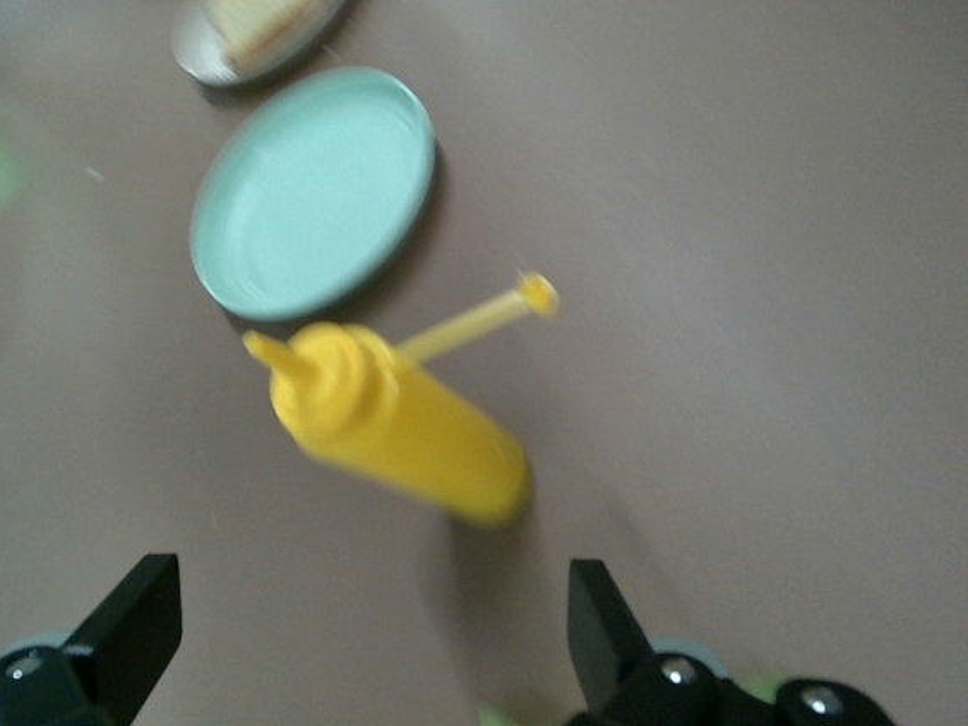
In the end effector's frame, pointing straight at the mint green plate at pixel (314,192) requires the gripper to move up.
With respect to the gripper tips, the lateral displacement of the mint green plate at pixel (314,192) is 6.6 cm to the left.
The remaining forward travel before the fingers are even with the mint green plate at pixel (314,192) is 33.9 cm.
